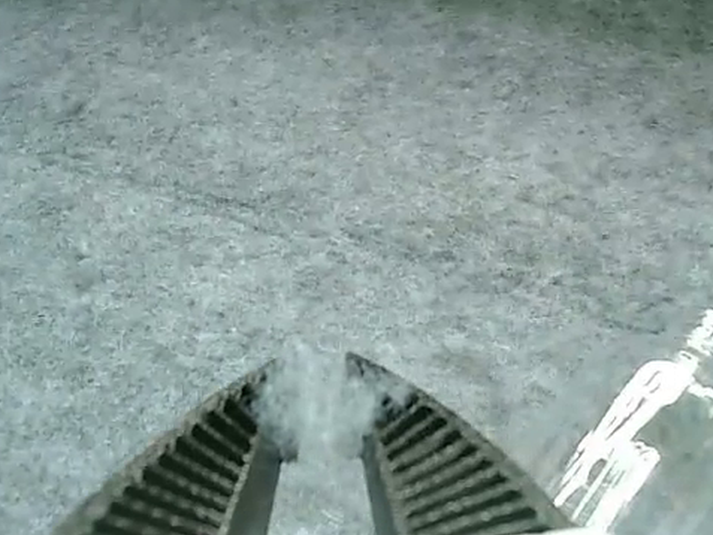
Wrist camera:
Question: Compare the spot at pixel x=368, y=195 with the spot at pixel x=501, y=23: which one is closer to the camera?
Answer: The spot at pixel x=368, y=195.

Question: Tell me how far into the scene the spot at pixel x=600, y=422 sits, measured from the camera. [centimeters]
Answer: 19.4 centimeters.

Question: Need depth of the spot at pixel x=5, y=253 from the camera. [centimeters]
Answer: 23.8 centimeters.

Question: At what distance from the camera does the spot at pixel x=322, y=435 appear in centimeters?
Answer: 11.8 centimeters.

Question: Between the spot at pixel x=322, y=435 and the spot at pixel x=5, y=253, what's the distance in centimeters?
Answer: 17.2 centimeters.

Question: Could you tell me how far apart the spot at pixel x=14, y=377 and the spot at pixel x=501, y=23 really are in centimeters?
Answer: 23.7 centimeters.

